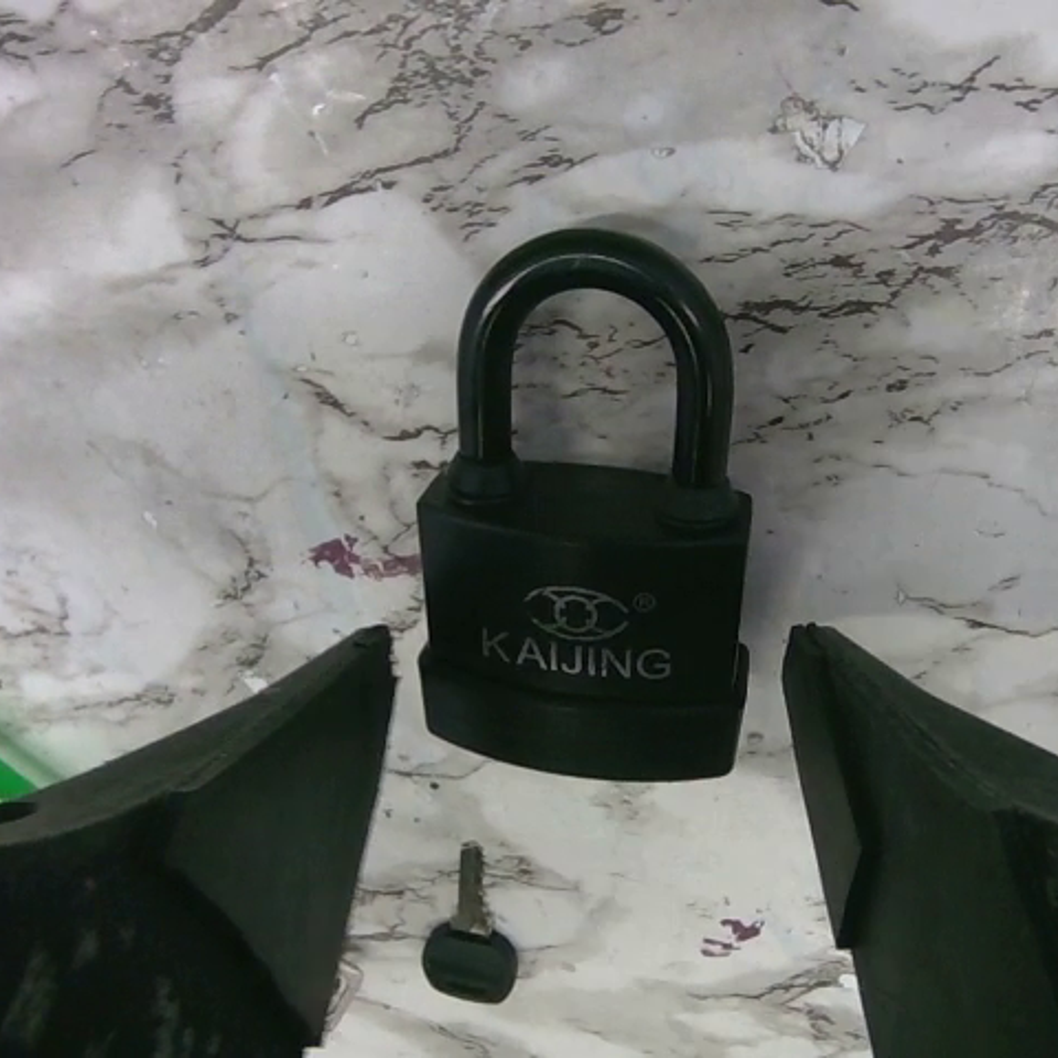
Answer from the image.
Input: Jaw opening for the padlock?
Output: About 5.2 centimetres, judging by the image.
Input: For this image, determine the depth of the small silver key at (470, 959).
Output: I'd say 23.4 centimetres.
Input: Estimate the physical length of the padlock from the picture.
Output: I'd say 8.8 centimetres.
